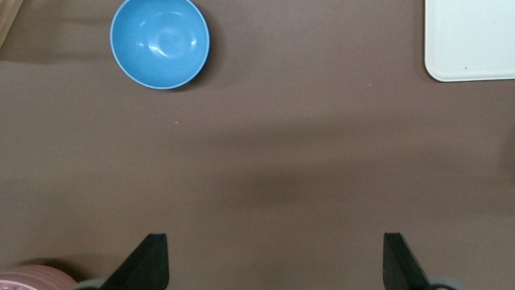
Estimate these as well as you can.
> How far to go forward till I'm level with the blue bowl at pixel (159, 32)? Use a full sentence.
For the fingertips to be even with the blue bowl, the arm must advance 37.7 centimetres.
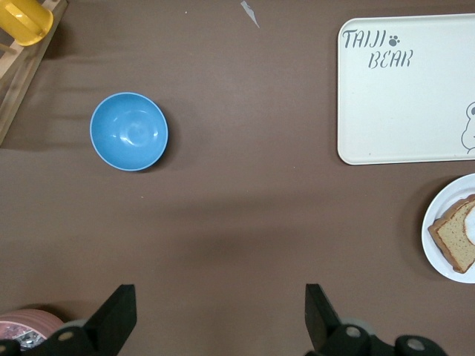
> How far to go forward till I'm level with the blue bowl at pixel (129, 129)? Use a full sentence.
For the fingertips to be even with the blue bowl, the arm must advance 37.8 centimetres.
